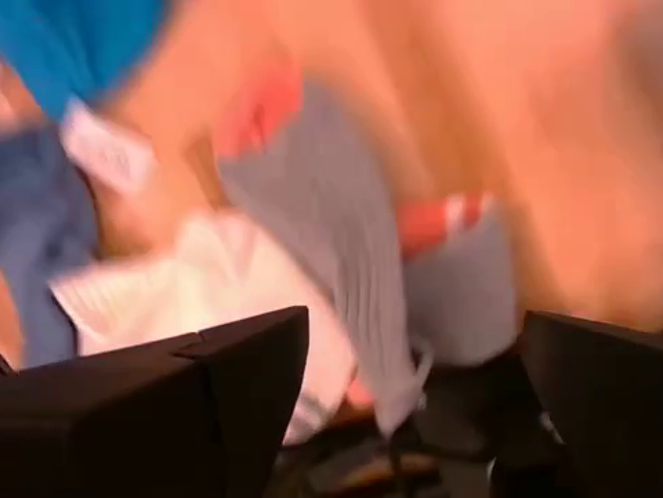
- the grey sock located at <344, 237> z distance from camera: 24.3 centimeters.
- range the point at <133, 134> to the grey sock located at <344, 237>: 15.0 centimeters.
- the point at <392, 340> camera depth: 22.4 centimeters.
- nearer item, the point at <91, 103> vs the point at <645, 33>: The point at <645, 33>.
- the point at <133, 134> depth estimate: 28.7 centimeters.
- depth reading for the point at <540, 346>: 9.2 centimeters.
